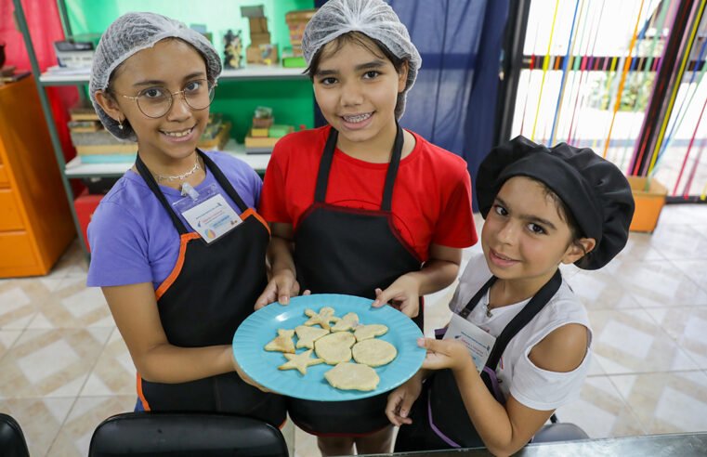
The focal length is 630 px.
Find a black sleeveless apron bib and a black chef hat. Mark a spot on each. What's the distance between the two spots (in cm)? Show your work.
Black sleeveless apron bib: pixel (352, 273), depth ~ 109.4 cm
Black chef hat: pixel (571, 187), depth ~ 84.0 cm
Gap across the image ~ 32.2 cm
Depth gap = 109.4 - 84.0 = 25.4 cm
Total distance = sqrt(gap across the image**2 + depth gap**2) = sqrt(32.2**2 + 25.4**2) = 41.0 cm
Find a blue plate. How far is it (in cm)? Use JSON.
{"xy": [315, 373], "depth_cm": 92.4}
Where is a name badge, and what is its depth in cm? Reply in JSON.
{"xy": [209, 215], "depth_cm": 102.9}
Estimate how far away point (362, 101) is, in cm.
97.4
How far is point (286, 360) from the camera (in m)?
0.93
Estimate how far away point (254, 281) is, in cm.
109.2
